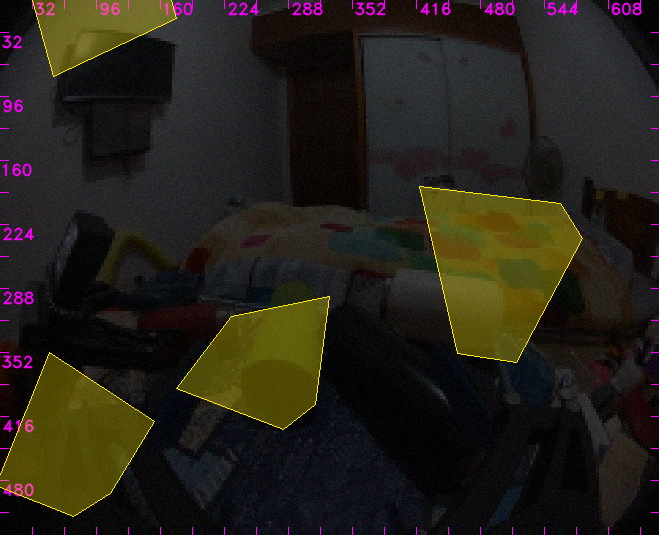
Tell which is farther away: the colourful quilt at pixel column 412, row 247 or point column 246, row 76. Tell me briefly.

Point column 246, row 76 is more distant.

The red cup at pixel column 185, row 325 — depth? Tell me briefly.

Estimated at 0.246 meters.

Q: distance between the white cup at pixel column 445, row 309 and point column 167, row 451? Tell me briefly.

Just about 0.294 meters.

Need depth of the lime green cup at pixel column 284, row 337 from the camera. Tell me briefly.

The camera is 0.207 meters from the lime green cup at pixel column 284, row 337.

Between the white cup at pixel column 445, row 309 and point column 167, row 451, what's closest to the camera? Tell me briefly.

It looks like point column 167, row 451 is nearer.

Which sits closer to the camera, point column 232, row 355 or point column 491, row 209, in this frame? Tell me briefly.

Point column 232, row 355 is closer to the camera.

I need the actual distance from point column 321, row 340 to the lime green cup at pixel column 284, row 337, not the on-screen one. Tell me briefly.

About 0.048 meters.

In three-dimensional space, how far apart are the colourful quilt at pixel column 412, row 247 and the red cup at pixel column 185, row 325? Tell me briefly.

Somewhere around 0.583 meters.

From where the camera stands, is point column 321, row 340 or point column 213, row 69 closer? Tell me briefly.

Point column 321, row 340 is the nearer one.

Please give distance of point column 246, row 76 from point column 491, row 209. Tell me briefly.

Just about 2.459 meters.

